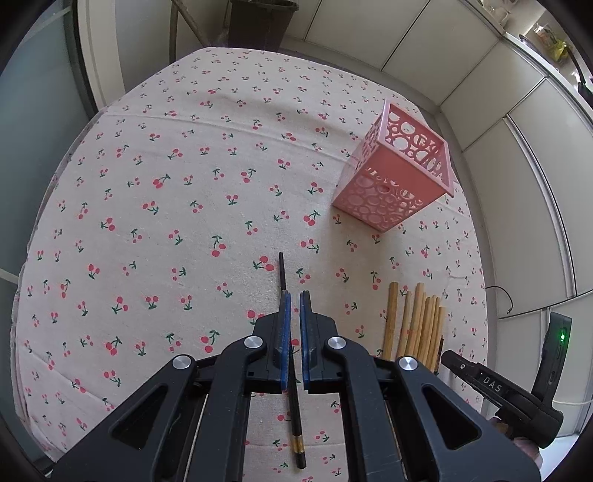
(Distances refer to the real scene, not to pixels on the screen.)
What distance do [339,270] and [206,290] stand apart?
118 millimetres

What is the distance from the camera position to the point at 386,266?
22.7cm

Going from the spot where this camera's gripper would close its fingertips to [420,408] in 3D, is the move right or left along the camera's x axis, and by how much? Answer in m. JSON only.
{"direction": "right", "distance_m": 0.032}

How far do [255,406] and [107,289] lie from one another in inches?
6.16

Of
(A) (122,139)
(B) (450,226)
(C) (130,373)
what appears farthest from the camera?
(B) (450,226)

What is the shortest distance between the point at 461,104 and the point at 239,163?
121.5 cm

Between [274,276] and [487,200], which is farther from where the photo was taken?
[487,200]

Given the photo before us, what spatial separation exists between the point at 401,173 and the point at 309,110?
17.5 centimetres

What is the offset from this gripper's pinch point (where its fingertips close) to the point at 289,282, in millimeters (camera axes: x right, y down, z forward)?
(-6, -1, 61)

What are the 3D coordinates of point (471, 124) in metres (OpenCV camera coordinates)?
(0.814, -0.549, 0.718)

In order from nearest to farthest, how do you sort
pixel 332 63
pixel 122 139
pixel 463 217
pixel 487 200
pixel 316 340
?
pixel 316 340 < pixel 122 139 < pixel 463 217 < pixel 487 200 < pixel 332 63

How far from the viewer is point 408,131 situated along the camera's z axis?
0.189 m

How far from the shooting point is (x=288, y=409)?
0.500 ft

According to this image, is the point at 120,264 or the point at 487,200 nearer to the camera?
the point at 120,264

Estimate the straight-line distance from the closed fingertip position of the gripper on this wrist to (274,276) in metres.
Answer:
0.063

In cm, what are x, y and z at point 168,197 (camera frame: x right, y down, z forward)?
(-11.8, -4.1, 18.4)

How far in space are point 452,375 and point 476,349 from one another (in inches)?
2.72

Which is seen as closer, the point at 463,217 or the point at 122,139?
the point at 122,139

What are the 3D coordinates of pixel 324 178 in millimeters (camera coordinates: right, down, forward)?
(31, -70, 242)

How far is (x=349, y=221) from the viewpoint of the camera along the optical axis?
9.14 inches

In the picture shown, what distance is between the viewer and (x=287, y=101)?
0.868ft

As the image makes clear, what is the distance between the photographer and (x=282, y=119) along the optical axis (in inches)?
10.07

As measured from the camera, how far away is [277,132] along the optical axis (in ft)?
0.812

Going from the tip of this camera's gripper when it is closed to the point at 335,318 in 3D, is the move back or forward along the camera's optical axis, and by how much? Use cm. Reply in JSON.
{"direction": "forward", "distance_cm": 6.1}

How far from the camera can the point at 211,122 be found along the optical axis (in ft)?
0.748

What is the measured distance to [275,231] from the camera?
0.670 ft

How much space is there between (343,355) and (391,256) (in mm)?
191
